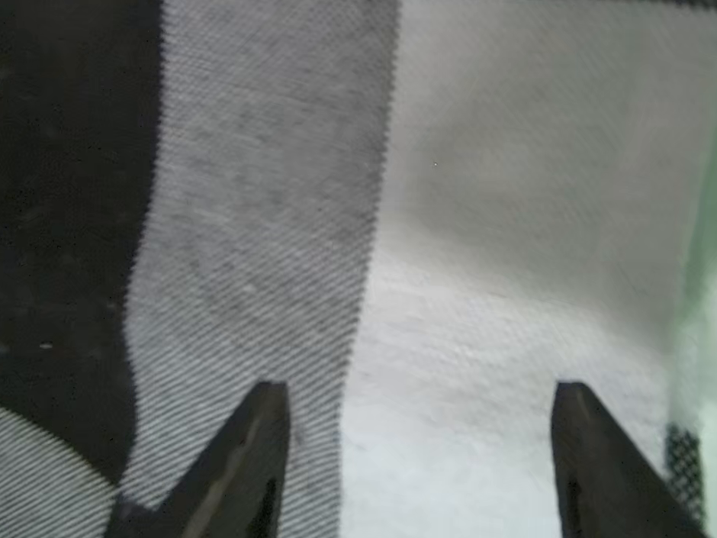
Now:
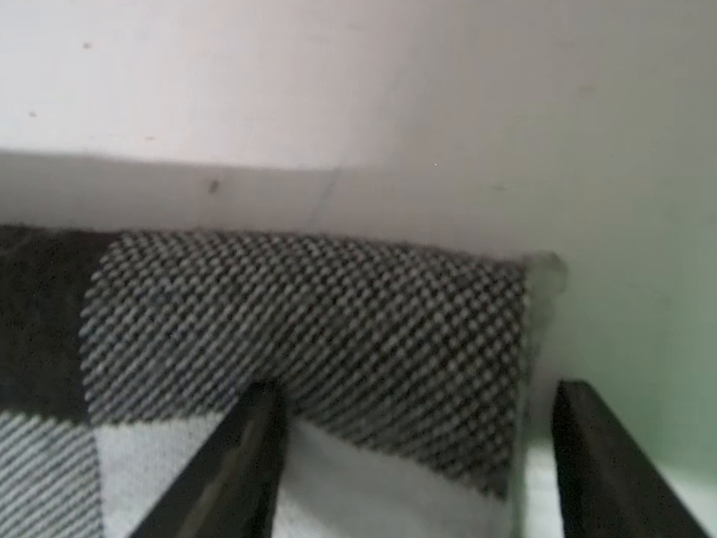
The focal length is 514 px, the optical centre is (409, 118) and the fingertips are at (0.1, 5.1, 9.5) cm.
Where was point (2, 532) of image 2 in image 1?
[321, 81]
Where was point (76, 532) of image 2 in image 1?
[373, 79]
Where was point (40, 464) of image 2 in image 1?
[359, 25]
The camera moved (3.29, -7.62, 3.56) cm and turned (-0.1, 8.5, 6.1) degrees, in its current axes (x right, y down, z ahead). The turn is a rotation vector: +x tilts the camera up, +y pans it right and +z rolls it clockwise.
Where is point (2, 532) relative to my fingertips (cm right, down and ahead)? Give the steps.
Match in image 1: (321, 81)
Lens distortion: small
Without the rotation = (321, 81) rotated by (0.1, -8.5, -6.1) degrees = (236, 93)
Shift in y = 93 - 532 = -439 px
Pixels from centre = 93 - 118 = -25 px
Depth = (focal length * move down - pixels from centre * move ahead) / shift = (514 * (-7.62) - (-25) * 3.56) / (-439) = (-3916.68 - (-89)) / (-439) = -3827.68 / (-439) = 8.7 cm
Right of the camera ~ -6.9 cm
Down from the camera ~ 6.6 cm
From the fingertips = (right, down, depth) - fingertips = (-6.9, 6.6, 8.7) - (0.1, 5.1, 9.5) = (-7.0, 1.5, -0.8) cm
Would closing now pinch that exact spot? no
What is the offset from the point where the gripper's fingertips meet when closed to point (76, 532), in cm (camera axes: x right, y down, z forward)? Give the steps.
Match in image 1: (373, 79)
Lens distortion: small
Without the rotation = (373, 79) rotated by (0.1, -8.5, -6.1) degrees = (291, 85)
Shift in y = 85 - 532 = -447 px
Pixels from centre = 85 - 118 = -33 px
Depth = (focal length * move down - pixels from centre * move ahead) / shift = (514 * (-7.62) - (-33) * 3.56) / (-447) = (-3916.68 - (-117.48)) / (-447) = -3799.2 / (-447) = 8.5 cm
Right of the camera ~ -5.5 cm
Down from the camera ~ 6.4 cm
From the fingertips = (right, down, depth) - fingertips = (-5.5, 6.4, 8.5) - (0.1, 5.1, 9.5) = (-5.6, 1.3, -1.0) cm
Would closing now pinch that exact spot? no
